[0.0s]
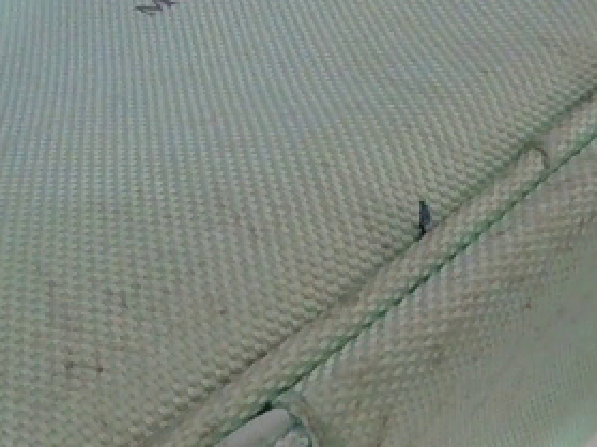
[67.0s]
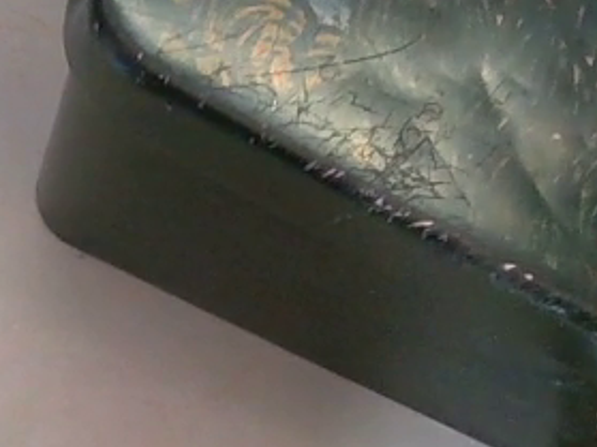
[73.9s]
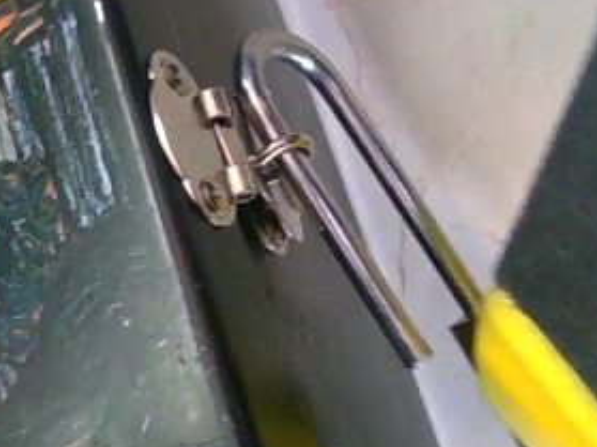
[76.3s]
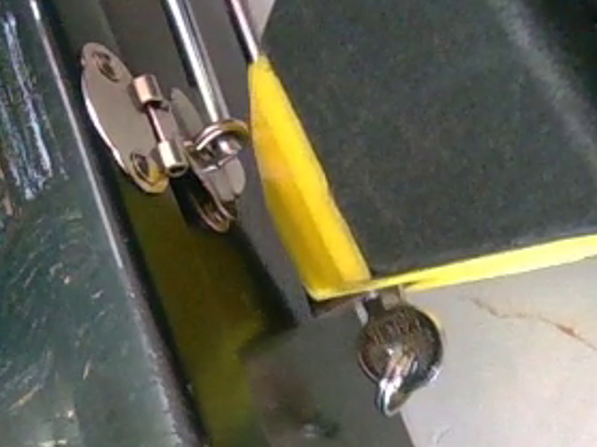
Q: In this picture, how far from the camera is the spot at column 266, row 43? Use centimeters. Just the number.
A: 10.5
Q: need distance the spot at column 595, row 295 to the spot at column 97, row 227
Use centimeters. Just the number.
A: 9.8
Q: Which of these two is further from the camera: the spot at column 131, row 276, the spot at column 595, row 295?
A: spot at column 595, row 295
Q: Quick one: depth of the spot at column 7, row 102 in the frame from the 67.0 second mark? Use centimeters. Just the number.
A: 18.2
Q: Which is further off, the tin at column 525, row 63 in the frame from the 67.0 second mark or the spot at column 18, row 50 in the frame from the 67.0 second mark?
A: spot at column 18, row 50 in the frame from the 67.0 second mark
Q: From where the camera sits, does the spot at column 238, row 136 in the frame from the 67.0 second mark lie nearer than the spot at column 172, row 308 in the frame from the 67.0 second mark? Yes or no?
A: Yes.
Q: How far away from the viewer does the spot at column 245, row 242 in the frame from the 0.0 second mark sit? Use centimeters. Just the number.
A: 10.8
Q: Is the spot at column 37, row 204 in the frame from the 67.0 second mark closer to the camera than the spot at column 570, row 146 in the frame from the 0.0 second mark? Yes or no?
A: No.
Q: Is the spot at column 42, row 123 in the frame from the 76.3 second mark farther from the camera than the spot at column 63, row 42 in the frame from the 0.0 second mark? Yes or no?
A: No.
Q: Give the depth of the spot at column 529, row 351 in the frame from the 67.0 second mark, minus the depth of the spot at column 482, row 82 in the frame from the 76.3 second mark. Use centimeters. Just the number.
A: 5.7
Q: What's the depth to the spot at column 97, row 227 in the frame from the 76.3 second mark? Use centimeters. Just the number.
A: 9.4
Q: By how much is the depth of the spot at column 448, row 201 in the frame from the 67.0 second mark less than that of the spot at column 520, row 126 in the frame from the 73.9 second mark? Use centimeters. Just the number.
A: 5.0
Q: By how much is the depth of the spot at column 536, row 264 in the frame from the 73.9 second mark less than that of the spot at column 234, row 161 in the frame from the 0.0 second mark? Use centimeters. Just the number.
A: 2.8
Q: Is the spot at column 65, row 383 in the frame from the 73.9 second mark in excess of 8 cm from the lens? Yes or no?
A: Yes.
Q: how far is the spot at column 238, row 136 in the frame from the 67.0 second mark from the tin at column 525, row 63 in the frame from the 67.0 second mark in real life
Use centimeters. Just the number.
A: 4.5
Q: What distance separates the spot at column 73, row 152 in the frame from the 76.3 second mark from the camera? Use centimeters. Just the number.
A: 9.7
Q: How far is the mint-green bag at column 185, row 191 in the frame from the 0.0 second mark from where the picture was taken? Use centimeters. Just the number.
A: 11.6
